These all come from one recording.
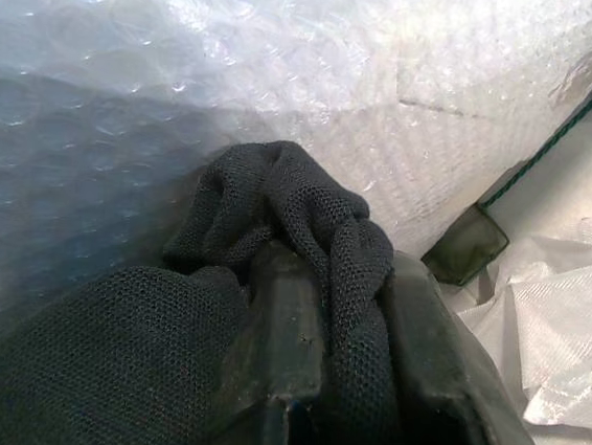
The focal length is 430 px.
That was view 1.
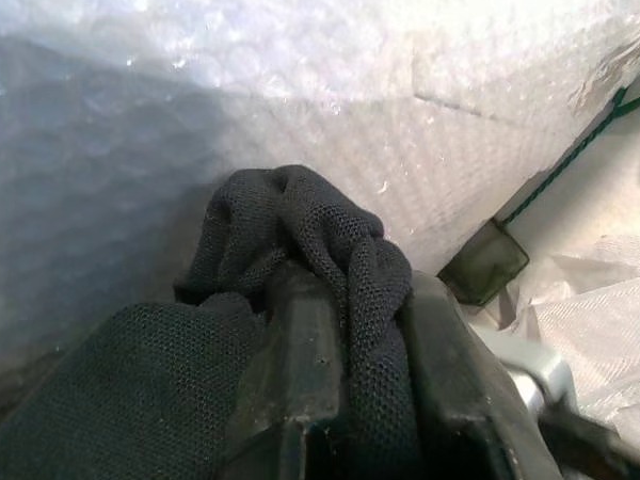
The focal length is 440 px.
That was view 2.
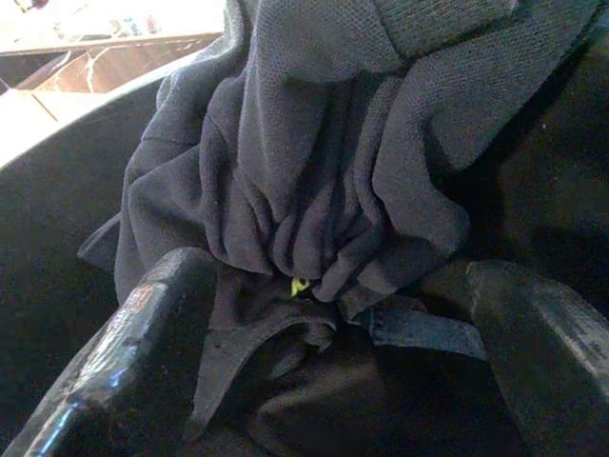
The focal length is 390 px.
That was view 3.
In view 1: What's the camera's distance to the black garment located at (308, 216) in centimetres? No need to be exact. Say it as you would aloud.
eight centimetres
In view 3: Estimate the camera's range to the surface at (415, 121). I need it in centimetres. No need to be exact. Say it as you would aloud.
eleven centimetres
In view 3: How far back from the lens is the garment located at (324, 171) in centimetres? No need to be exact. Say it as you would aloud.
fourteen centimetres
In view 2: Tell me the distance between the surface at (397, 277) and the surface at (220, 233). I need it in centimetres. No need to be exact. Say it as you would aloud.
four centimetres
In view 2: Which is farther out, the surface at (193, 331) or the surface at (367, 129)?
the surface at (367, 129)
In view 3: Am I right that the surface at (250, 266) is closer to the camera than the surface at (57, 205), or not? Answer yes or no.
yes
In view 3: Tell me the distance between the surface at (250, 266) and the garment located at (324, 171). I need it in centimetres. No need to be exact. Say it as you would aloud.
five centimetres
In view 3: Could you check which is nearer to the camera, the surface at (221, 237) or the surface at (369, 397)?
the surface at (221, 237)
